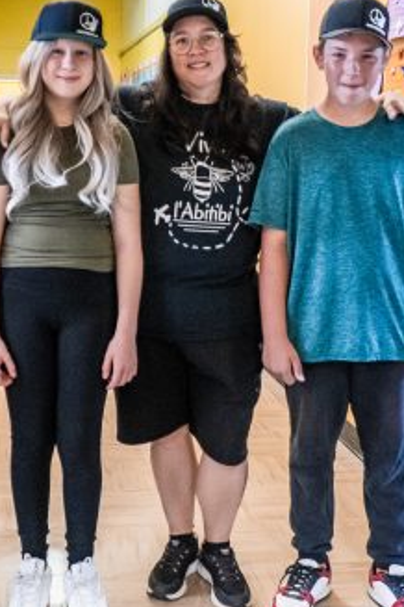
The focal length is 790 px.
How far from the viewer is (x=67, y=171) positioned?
165 cm

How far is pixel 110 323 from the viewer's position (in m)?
1.74

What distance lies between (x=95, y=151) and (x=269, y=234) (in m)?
0.43

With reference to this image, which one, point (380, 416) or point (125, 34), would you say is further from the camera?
point (125, 34)

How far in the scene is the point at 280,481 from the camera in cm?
277

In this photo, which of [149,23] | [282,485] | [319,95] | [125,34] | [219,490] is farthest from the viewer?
[125,34]

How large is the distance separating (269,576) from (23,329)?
3.22 feet

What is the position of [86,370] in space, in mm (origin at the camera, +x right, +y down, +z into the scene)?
(-252, 143, 1726)

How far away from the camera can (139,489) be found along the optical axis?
8.73 ft

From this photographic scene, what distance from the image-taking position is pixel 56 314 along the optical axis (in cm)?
169

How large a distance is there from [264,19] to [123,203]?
271 centimetres

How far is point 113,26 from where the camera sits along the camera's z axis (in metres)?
9.47

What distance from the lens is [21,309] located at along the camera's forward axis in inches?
66.0

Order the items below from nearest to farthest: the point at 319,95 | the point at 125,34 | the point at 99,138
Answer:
the point at 99,138 → the point at 319,95 → the point at 125,34

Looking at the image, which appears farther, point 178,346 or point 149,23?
point 149,23

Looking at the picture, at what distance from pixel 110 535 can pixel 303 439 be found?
757 millimetres

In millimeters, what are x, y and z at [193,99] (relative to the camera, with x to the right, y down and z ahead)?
(-19, -469, 1797)

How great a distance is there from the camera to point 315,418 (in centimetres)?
187

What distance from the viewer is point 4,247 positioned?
1684mm

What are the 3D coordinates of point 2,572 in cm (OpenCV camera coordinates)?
(-52, 70, 210)

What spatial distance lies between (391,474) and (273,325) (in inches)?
17.8

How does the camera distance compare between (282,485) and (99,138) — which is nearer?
(99,138)

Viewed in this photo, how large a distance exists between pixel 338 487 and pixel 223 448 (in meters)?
0.96
